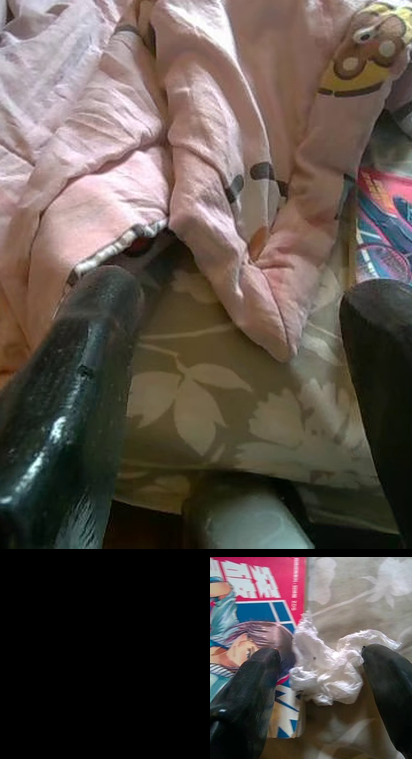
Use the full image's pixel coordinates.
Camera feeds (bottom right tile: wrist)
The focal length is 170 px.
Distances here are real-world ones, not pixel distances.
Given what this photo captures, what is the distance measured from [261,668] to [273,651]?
0.02 m

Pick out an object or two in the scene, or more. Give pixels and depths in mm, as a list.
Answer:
- crumpled white tissue (326, 669): 96 mm

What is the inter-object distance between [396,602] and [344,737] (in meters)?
0.10

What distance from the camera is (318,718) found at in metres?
0.10

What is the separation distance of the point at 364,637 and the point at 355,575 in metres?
0.06

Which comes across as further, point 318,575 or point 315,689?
point 318,575

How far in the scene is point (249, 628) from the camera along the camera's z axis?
118 millimetres

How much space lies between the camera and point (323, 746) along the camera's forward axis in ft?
0.35

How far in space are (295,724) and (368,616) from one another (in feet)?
0.28

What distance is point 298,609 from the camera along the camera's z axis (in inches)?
4.74

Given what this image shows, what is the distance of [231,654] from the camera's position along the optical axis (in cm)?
11.3

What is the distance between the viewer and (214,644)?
0.12m

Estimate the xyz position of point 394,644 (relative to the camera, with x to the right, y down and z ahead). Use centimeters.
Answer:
(5.4, -0.9, 10.6)

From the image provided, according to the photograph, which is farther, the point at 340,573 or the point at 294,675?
the point at 340,573

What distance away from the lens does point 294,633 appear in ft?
0.34

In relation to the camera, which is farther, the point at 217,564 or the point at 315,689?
the point at 217,564

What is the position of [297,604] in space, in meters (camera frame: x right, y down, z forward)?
(-0.009, -0.039, 0.122)

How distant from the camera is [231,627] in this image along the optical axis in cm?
11.9
